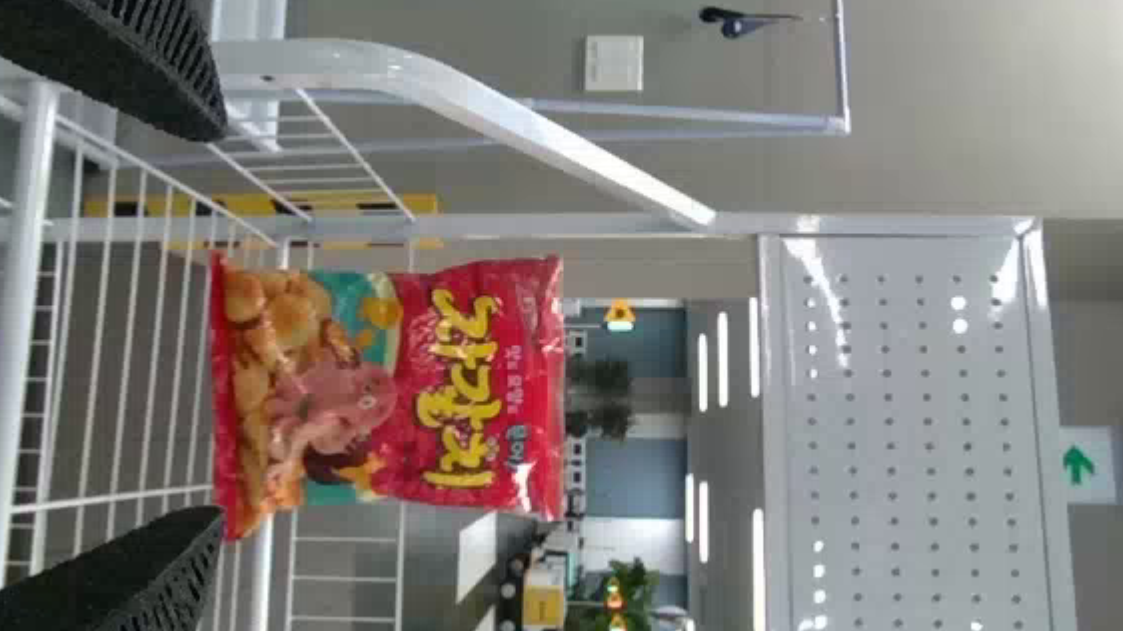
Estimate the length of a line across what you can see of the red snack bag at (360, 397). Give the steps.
Real span: about 21.6 cm
Opposite edges: (216, 397), (562, 397)
Span in pixels = 562 - 216 = 346 px
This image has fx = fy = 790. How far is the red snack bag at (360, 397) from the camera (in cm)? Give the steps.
Depth = focal length * real span / span in pixels = 790 * 21.6 / 346 = 49.3 cm
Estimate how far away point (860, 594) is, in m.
0.504
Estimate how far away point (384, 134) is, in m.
1.671
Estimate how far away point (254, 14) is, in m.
1.510
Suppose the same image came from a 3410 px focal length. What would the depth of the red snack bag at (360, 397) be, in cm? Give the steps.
Depth = focal length * real span / span in pixels = 3410 * 21.6 / 346 = 212.9 cm
